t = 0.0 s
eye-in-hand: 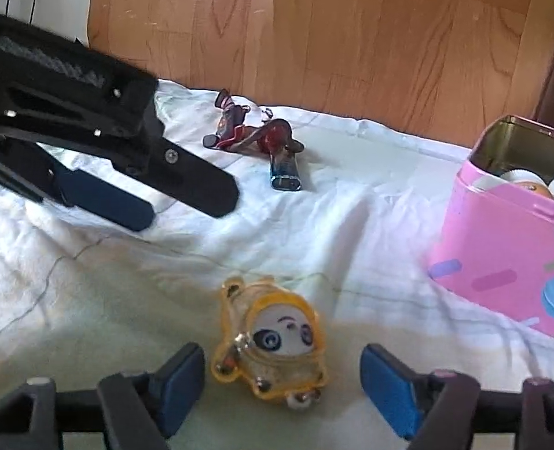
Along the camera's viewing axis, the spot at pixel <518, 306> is 20.1 centimetres out.
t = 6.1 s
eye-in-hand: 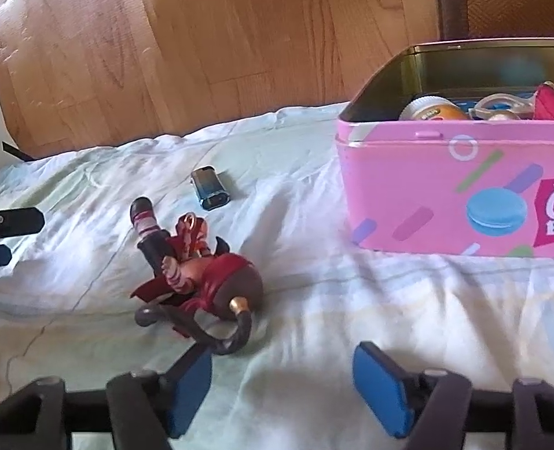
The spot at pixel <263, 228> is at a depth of 27.1 centimetres.
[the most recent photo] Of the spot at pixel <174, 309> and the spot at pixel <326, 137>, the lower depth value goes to the spot at pixel <174, 309>.
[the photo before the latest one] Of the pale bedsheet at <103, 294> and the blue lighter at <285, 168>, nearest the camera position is the pale bedsheet.
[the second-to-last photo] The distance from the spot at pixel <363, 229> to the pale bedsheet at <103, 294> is 16.4 centimetres.
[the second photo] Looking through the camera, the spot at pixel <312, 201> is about 28.9 centimetres away.
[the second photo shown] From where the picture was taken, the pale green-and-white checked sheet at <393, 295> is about 18.1 centimetres away.
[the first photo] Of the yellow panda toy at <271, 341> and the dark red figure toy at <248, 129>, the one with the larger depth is the dark red figure toy.
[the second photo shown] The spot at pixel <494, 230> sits 18.7 centimetres from the camera.
